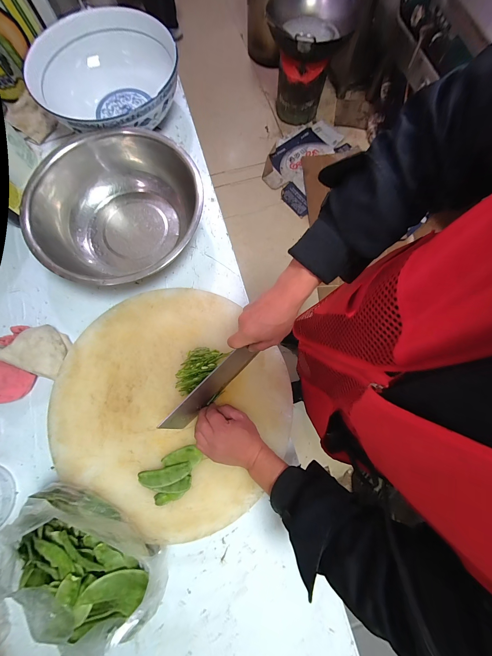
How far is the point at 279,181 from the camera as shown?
173.0 centimetres

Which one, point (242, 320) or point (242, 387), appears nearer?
point (242, 320)

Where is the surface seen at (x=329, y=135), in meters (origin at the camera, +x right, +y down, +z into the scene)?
(0.615, -1.417, 1.843)

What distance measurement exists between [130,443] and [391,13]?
2.30 metres

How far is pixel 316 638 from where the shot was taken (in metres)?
0.45

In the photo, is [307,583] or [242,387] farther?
[242,387]

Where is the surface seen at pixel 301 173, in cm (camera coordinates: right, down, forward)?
(38.6, -108.0, 174.7)

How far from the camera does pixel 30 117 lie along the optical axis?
70.8 centimetres

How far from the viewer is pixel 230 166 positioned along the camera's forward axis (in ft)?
5.84

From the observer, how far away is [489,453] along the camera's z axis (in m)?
0.15

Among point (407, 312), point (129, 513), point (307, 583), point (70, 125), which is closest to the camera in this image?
point (407, 312)

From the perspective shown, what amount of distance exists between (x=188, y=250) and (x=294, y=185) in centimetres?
143.1

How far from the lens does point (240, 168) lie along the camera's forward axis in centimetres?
179.7

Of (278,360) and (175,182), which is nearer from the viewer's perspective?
(278,360)

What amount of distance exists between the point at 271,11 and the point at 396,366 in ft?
8.03

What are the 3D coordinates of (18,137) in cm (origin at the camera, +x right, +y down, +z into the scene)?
(-54.5, -45.5, 59.8)

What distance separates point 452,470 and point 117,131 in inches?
31.85

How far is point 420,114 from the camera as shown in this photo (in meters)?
0.23

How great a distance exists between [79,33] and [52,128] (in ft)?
0.78

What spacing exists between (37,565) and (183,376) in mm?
357

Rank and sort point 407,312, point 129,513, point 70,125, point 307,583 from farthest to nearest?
point 70,125, point 129,513, point 307,583, point 407,312

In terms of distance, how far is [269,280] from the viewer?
1.54 meters

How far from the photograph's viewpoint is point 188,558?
465 mm
